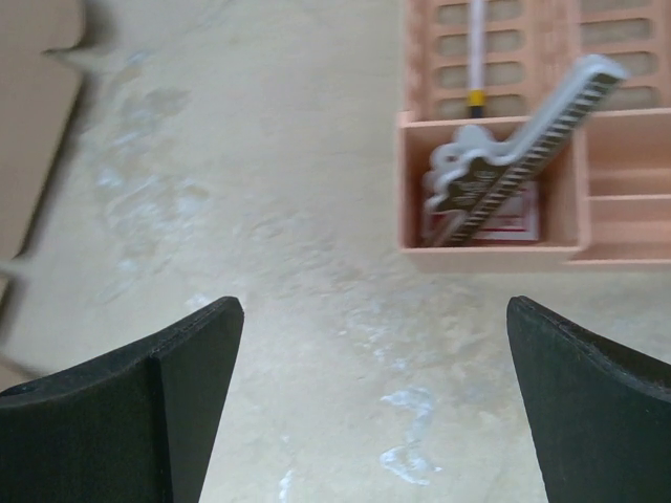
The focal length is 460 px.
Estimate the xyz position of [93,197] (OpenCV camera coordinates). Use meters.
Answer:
(-0.187, -0.042, 0.372)

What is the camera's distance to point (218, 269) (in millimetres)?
333

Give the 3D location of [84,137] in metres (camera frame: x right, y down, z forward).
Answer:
(-0.200, -0.091, 0.384)

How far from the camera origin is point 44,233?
37.9 cm

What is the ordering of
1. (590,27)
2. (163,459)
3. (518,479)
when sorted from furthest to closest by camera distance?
(590,27) > (518,479) > (163,459)

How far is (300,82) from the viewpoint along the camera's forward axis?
34.0 centimetres

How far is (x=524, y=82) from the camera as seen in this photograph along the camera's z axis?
29.1 centimetres

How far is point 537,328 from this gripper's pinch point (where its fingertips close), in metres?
0.05

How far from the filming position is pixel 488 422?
26.7cm

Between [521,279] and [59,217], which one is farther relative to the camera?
[59,217]

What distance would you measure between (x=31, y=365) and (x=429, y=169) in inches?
13.00

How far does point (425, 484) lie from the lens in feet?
0.89

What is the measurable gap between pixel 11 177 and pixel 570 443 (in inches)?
17.65

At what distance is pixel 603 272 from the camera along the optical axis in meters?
0.26

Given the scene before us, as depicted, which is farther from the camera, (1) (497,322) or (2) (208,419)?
(1) (497,322)

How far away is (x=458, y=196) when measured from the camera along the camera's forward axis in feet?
0.73

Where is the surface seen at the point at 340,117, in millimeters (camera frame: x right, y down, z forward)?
(4, -95, 327)

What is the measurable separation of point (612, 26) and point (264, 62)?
244 millimetres

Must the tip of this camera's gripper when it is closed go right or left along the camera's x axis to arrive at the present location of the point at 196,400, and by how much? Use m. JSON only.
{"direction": "left", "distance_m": 0.047}

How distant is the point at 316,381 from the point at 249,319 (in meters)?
0.06

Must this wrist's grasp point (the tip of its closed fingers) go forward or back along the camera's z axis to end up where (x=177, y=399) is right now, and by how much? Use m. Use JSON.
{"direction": "back", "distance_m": 0.044}

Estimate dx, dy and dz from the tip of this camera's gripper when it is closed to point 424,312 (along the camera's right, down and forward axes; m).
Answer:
(0.045, 0.022, 0.140)

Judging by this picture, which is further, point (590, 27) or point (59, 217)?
point (59, 217)

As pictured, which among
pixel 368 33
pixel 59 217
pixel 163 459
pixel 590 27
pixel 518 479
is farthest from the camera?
pixel 59 217

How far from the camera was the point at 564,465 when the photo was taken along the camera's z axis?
100 millimetres

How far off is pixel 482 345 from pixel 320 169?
162 millimetres

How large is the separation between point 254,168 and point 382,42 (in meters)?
0.13
